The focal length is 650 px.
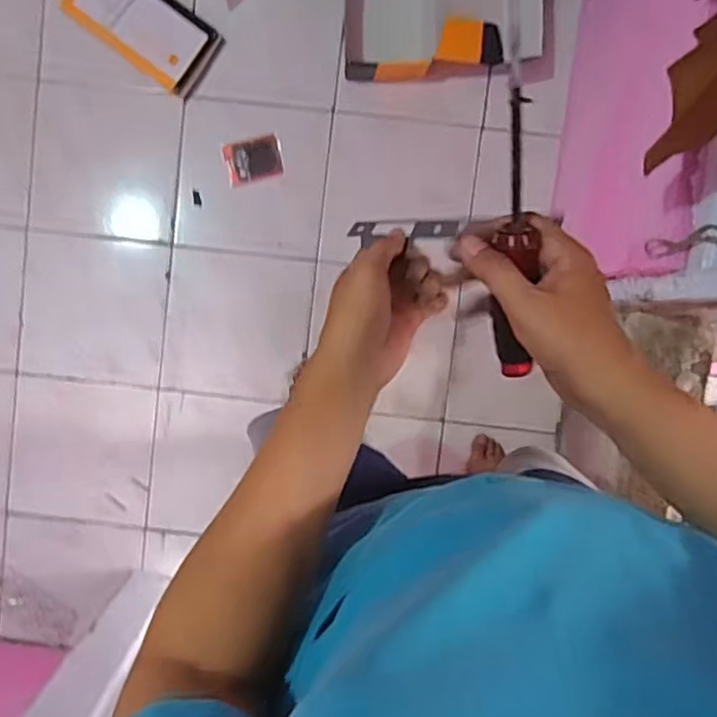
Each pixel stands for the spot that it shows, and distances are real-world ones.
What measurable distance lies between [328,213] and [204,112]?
0.320m

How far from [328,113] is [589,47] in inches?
20.74

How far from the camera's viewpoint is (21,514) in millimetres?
1341

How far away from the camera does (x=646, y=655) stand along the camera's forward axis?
259 millimetres

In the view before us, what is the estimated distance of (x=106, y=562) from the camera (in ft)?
4.464

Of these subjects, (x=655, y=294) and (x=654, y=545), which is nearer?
(x=654, y=545)

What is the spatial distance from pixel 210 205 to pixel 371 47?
451 mm

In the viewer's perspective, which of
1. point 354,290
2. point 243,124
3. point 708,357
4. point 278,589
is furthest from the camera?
point 243,124

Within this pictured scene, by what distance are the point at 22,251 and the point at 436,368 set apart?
899 millimetres

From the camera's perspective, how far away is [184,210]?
1.320 meters

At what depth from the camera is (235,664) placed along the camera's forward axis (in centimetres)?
37.6

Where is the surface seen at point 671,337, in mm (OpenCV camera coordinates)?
(500, -32, 1084)

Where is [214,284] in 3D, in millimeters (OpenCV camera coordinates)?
(-307, -154, 1335)

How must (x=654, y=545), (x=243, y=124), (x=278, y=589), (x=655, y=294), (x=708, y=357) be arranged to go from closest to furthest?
1. (x=654, y=545)
2. (x=278, y=589)
3. (x=655, y=294)
4. (x=708, y=357)
5. (x=243, y=124)

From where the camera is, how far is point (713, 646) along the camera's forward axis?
265 millimetres

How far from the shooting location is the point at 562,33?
1.392 metres

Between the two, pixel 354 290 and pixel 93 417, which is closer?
pixel 354 290

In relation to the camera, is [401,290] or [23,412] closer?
[401,290]

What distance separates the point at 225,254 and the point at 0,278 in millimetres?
478

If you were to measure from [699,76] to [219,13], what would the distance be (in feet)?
3.077

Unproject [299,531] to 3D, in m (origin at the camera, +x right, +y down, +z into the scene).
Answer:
(-0.040, 0.114, 0.420)

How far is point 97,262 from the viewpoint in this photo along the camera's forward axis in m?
1.321

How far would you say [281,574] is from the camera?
406 millimetres
